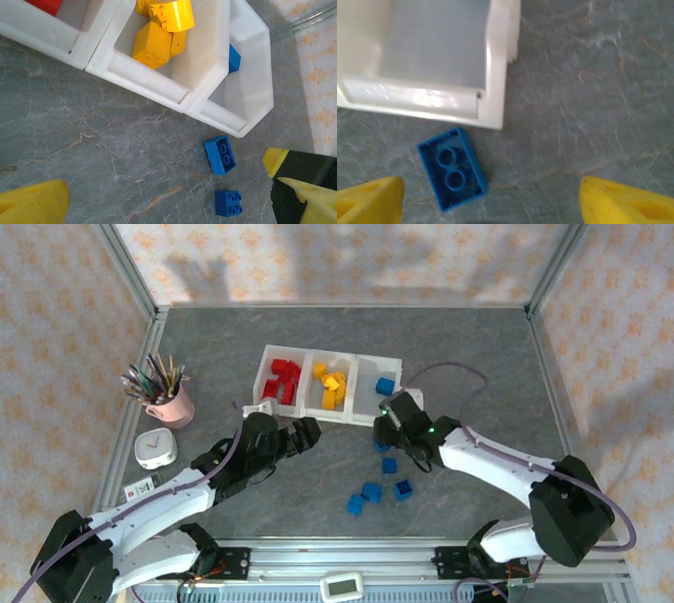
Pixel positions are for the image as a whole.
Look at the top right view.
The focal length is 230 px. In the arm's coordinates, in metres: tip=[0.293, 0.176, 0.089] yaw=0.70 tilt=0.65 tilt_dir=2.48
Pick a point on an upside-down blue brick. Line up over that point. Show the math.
Upside-down blue brick: at (452, 168)
Spot straight below the gripper: (507, 167)
Offset right in the picture ≈ -0.035 m
Offset up in the picture ≈ 0.001 m
Picture right, in the arm's axes = (cos(yaw), sin(yaw)) = (cos(0.70), sin(0.70)) = (0.765, 0.644)
Picture up, in the arm's axes = (-sin(yaw), cos(yaw)) = (-0.644, 0.765)
Move = offset right × picture right + offset up × picture up = -0.035 × (0.765, 0.644) + 0.001 × (-0.644, 0.765) = (-0.027, -0.022) m
Target = tip + move = (0.293, 0.176) + (-0.027, -0.022) = (0.266, 0.154) m
Length of the move = √((-0.027)² + (-0.022)²) = 0.035 m
Lined up before the move (within 0.02 m)? 0.035 ≥ 0.02, so no
